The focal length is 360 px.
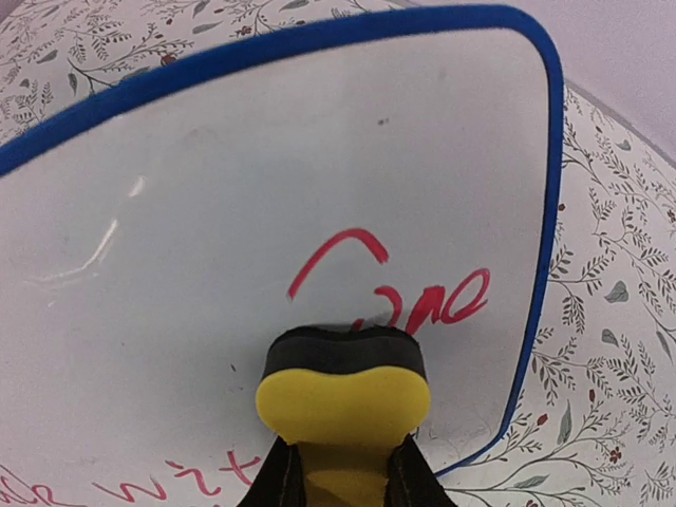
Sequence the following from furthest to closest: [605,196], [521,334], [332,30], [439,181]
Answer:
[605,196] > [521,334] > [439,181] > [332,30]

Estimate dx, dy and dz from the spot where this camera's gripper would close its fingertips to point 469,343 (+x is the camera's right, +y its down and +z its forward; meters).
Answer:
(0.041, -0.022, 0.018)

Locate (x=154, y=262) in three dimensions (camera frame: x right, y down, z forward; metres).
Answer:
(-0.037, 0.002, 0.066)

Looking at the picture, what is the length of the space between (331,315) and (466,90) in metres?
0.060

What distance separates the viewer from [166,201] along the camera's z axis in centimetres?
6.1

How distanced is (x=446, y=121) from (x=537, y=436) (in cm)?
23.1

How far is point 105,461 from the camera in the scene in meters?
0.090

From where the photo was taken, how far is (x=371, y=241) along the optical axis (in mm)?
80

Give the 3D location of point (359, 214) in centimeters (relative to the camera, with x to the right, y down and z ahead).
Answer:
(0.4, -0.8, 7.5)

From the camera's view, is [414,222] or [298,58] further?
[414,222]

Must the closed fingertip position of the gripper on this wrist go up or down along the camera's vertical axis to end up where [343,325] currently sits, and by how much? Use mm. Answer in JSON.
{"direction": "up", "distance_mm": 34}

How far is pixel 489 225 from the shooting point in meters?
0.088

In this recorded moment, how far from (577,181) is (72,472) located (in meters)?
0.376

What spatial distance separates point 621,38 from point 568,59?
6.8 cm

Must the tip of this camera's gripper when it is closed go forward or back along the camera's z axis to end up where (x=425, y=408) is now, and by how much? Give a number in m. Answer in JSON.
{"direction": "back", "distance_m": 0.021}

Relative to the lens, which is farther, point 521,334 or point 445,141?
point 521,334

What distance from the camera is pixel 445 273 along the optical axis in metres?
0.092

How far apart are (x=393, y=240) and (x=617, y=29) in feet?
1.202

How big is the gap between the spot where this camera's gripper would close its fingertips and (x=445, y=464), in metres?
0.109

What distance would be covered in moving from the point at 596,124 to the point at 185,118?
0.382 m

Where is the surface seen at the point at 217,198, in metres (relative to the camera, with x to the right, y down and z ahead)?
(-0.023, -0.010, 0.064)

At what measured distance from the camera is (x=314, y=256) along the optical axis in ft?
0.253

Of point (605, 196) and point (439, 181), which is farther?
point (605, 196)

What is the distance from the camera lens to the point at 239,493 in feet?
0.390

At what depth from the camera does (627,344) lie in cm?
22.2

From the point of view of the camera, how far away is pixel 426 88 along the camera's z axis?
0.065 m

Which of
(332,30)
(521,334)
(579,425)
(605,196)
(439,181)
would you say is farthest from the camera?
(605,196)
